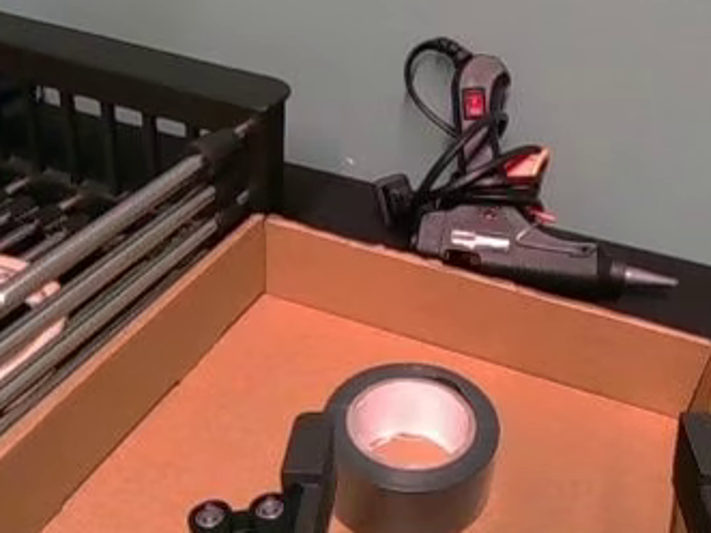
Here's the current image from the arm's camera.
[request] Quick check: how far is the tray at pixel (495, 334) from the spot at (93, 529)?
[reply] About 160 millimeters.
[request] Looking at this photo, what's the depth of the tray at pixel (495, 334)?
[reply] About 346 millimeters.
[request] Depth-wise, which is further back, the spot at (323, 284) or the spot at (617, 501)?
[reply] The spot at (323, 284).
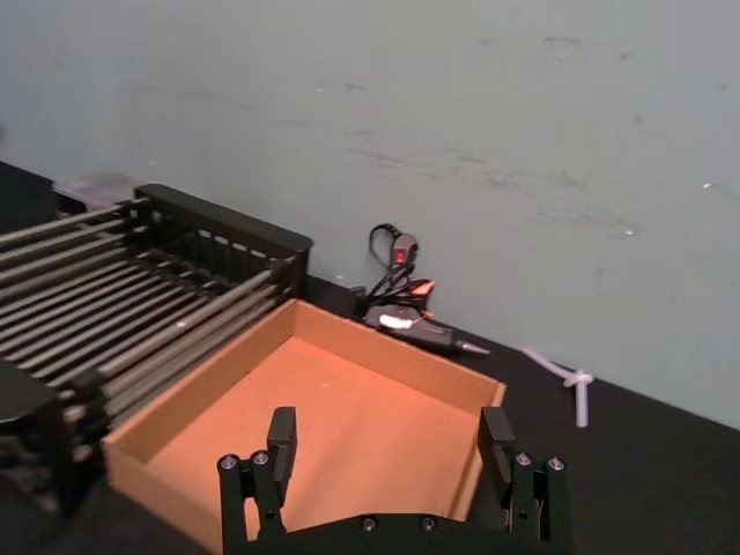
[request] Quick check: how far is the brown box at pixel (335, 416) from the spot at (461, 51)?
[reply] About 320 millimeters.
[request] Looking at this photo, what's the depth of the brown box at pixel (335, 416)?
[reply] About 355 millimeters.
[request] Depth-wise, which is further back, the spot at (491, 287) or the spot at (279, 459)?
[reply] The spot at (491, 287).
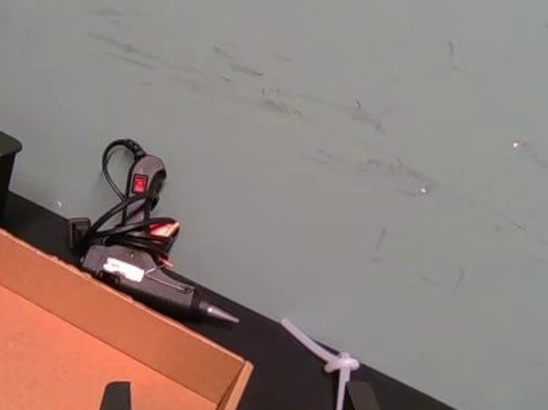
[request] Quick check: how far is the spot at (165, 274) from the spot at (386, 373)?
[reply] About 196 millimeters.
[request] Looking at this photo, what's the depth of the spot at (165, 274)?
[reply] About 379 millimeters.
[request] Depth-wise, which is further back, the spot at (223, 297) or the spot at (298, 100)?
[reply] The spot at (223, 297).
